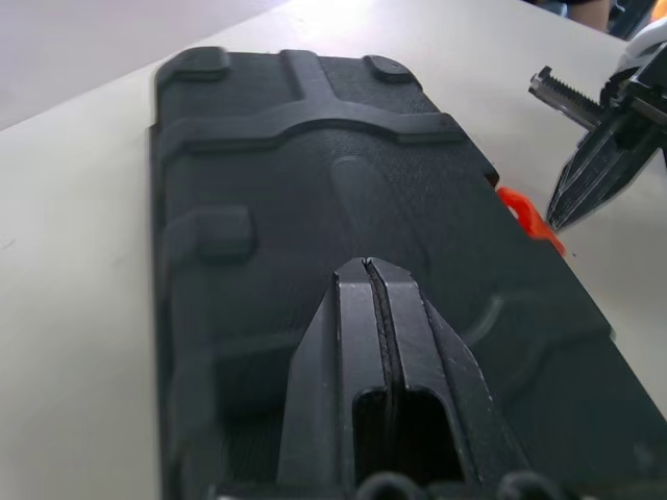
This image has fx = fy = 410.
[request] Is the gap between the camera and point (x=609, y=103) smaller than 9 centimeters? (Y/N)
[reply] N
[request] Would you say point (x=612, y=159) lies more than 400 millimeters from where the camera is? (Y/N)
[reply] N
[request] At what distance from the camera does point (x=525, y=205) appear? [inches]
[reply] 7.0 inches
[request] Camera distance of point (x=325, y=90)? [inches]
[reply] 7.8 inches
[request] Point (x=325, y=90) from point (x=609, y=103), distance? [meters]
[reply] 0.157 meters
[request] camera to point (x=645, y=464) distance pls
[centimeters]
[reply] 10.2 centimeters
